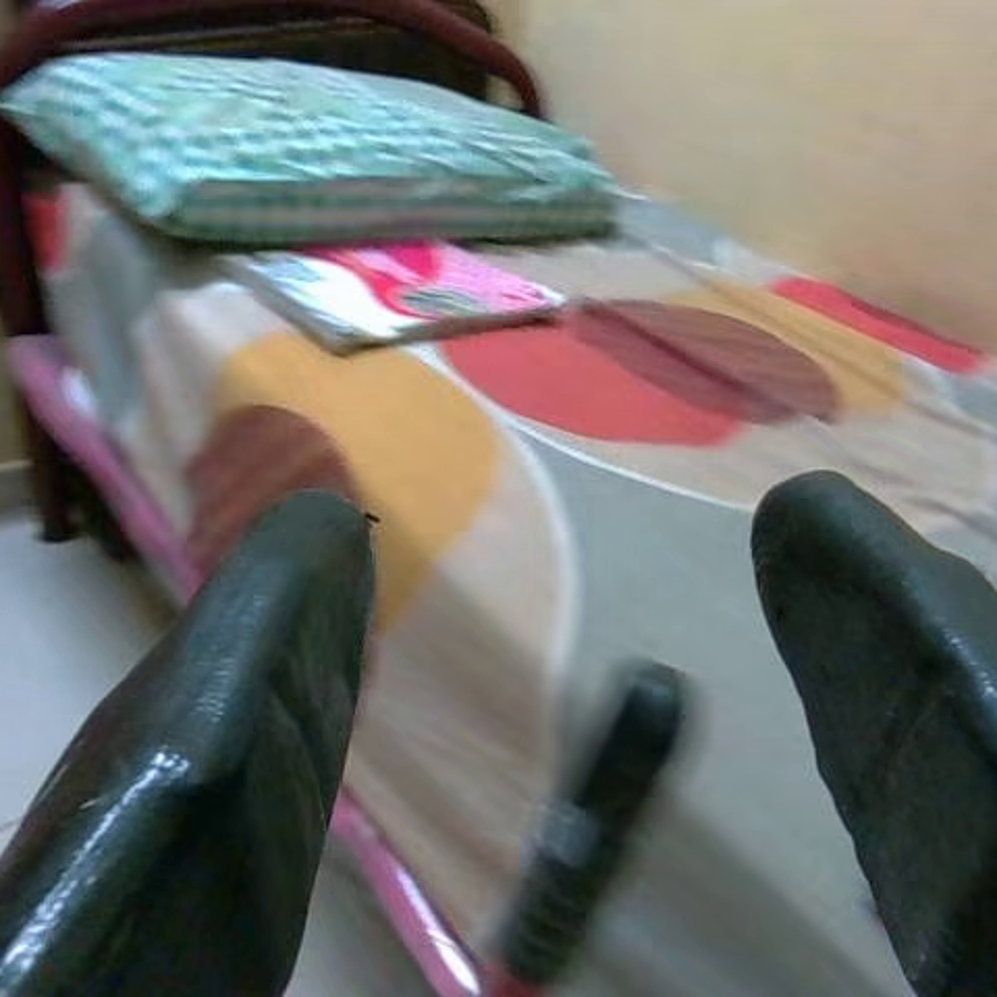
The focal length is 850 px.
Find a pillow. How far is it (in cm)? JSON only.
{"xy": [221, 150], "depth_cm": 75.0}
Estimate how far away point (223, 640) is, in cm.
6.7
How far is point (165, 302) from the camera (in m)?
0.744
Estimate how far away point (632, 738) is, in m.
0.171
